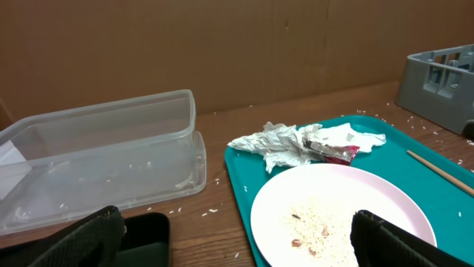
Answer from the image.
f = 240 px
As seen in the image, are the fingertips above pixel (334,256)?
Yes.

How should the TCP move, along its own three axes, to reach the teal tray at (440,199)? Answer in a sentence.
The TCP reaches the teal tray at (440,199) after a tool-frame translation of 25.2 cm right, 13.0 cm down and 16.0 cm forward.

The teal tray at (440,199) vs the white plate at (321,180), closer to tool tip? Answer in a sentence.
Among the teal tray and the white plate, the end effector's fingertips are closer to the white plate.

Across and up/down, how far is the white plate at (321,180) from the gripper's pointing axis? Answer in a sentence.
The in-plane displacement from the gripper axis to the white plate at (321,180) amounts to 11.5 cm right and 12.9 cm down.

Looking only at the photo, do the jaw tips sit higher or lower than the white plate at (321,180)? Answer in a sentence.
In the photo, the jaw tips appear lower than the white plate at (321,180).

